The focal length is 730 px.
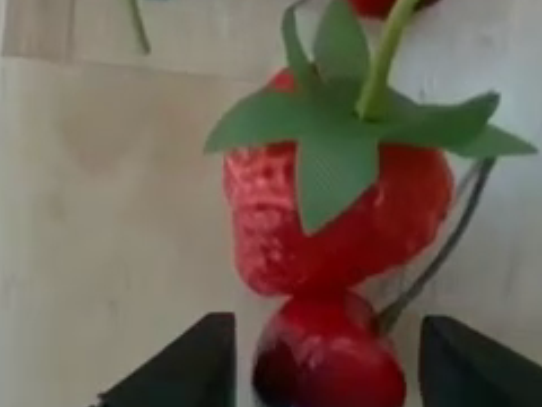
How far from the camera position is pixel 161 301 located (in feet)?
0.406

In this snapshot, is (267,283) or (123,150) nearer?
(267,283)

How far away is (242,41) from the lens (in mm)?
124

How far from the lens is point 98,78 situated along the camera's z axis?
0.410 ft

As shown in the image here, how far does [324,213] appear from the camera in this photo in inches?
3.61

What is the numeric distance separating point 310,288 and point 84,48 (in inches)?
2.27

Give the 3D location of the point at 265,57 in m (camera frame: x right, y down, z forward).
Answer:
(-0.001, -0.024, 0.124)

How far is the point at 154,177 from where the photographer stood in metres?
0.124

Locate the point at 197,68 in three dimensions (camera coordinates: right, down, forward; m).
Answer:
(-0.012, -0.023, 0.124)

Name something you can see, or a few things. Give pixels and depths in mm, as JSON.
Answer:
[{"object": "strawberry", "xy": [339, 209], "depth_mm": 92}, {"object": "dark red cherry", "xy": [328, 385], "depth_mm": 98}]

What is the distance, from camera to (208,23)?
0.408ft

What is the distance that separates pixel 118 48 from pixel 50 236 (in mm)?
34

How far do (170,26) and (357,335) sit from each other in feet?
0.201

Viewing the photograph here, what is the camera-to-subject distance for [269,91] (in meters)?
0.099

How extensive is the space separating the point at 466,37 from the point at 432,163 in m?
0.035

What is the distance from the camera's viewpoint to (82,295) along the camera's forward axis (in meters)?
0.124
